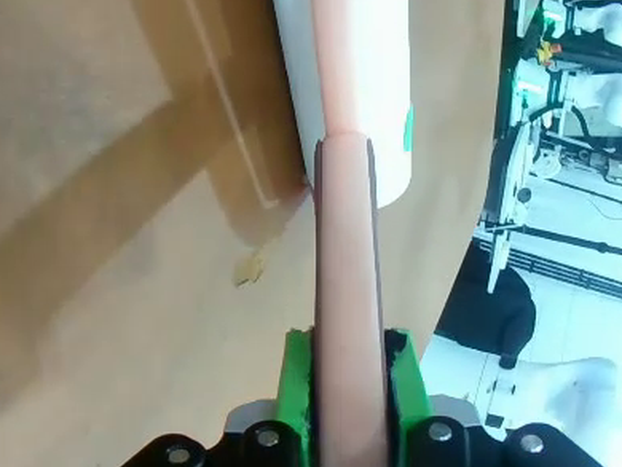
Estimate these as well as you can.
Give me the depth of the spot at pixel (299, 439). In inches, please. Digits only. 4.1
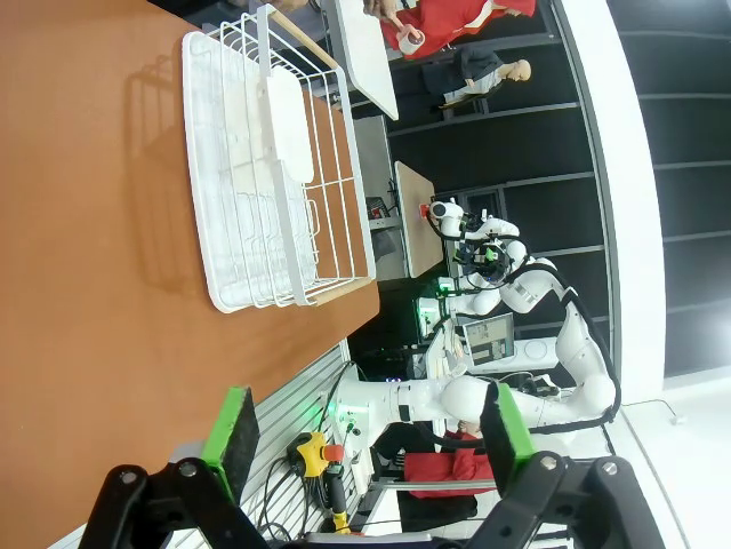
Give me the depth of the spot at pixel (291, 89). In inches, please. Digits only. 20.0
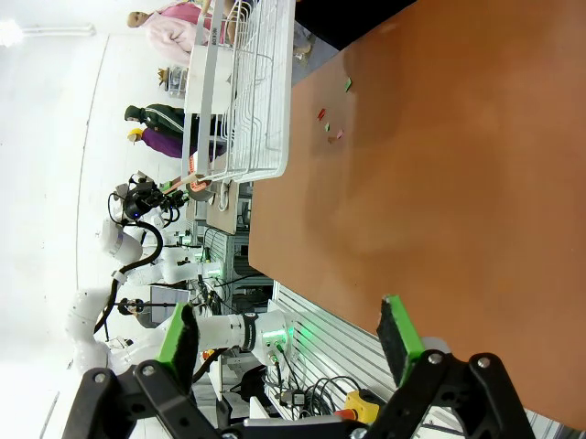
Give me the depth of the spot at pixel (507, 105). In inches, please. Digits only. 13.4
